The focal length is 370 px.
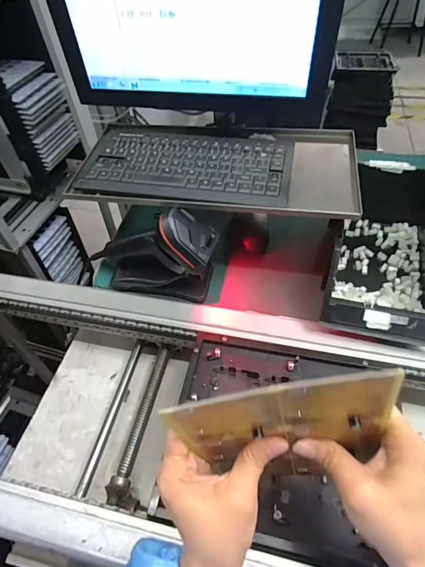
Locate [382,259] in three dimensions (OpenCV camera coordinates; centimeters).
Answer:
(26.9, -3.9, 58.7)

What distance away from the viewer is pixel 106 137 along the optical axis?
1.888 ft

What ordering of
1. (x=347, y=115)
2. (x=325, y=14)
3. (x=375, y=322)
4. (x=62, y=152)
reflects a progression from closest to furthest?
(x=325, y=14) → (x=375, y=322) → (x=62, y=152) → (x=347, y=115)

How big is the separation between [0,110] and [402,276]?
0.725 m

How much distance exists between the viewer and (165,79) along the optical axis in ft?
1.615

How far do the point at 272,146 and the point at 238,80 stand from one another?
0.106 meters

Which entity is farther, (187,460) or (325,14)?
(325,14)

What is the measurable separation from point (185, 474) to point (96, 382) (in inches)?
15.28

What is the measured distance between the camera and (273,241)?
608mm

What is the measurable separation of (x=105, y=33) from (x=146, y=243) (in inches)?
10.50

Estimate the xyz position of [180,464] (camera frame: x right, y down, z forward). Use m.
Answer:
(-0.024, 0.132, 0.267)

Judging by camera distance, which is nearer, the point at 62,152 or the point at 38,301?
the point at 38,301

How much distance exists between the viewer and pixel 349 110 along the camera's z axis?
5.444ft

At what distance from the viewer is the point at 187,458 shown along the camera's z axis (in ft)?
0.890

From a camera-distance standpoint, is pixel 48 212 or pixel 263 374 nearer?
pixel 263 374

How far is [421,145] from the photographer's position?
196.7 cm

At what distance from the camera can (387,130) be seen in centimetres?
203.2

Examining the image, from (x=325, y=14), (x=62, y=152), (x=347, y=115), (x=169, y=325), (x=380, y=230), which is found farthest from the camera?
(x=347, y=115)

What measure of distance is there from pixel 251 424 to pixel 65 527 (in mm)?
268

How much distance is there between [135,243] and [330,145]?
325 mm

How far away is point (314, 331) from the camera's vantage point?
52.9 centimetres

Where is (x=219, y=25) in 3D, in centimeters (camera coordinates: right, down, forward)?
(0.8, -30.1, 42.7)

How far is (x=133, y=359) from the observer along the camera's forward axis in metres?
0.600
